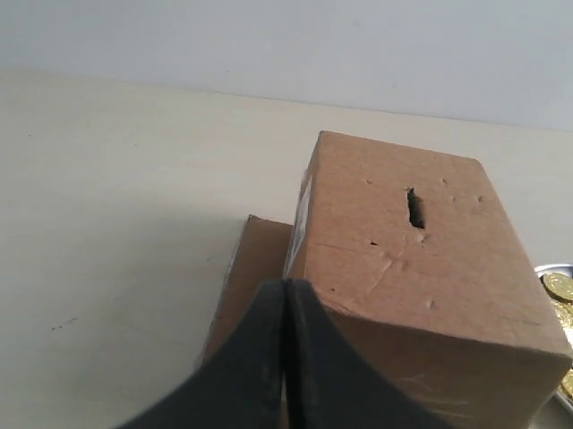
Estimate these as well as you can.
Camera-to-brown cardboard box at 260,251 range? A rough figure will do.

39 cm

